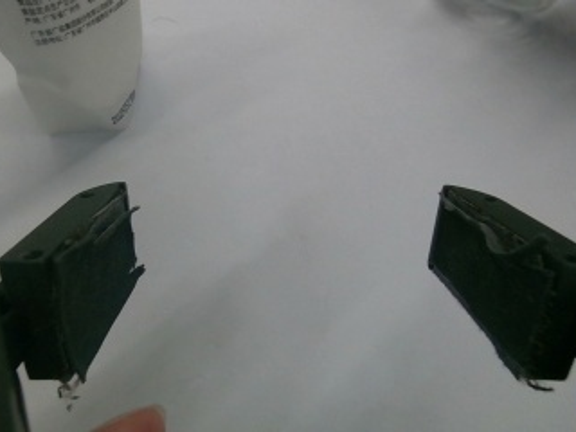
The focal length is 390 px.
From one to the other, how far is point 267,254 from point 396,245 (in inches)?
2.32

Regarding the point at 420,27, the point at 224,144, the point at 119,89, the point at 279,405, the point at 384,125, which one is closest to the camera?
the point at 279,405

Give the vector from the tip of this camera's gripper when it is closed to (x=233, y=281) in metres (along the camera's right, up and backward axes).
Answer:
(-0.018, -0.030, -0.044)

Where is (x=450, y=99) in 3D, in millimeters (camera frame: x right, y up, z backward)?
(98, 70, -244)

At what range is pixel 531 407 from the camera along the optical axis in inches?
5.95

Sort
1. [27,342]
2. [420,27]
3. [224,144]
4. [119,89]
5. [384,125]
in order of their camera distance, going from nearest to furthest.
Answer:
[27,342] → [119,89] → [224,144] → [384,125] → [420,27]

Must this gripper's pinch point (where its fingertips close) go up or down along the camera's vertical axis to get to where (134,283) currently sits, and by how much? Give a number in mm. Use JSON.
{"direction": "down", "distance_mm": 22}

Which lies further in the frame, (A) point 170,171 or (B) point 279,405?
(A) point 170,171

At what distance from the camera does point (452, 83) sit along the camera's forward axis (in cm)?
25.4

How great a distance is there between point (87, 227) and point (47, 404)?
7.7 cm

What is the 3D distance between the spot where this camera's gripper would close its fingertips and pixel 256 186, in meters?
0.072

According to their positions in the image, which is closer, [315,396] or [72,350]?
[72,350]

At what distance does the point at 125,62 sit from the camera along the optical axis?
16.3 centimetres

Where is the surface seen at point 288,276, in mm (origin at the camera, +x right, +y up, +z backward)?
(0, -24, -158)

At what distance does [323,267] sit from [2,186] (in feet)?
0.447

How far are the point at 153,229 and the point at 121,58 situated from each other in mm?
74

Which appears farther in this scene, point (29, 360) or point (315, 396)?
point (315, 396)

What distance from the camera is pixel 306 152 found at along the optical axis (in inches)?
7.72

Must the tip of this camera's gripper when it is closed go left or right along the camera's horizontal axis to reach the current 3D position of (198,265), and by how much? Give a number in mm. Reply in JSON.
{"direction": "left", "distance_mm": 31}

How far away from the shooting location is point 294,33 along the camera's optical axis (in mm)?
249

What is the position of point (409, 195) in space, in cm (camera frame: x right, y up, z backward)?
(5.9, 1.0, -19.5)

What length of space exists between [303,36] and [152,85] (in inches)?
4.13

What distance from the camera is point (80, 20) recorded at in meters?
0.132

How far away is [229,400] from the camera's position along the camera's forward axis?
0.422 ft

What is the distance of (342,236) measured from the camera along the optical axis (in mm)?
174

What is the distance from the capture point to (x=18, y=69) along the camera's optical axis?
0.134m

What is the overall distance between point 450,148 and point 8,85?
230 millimetres
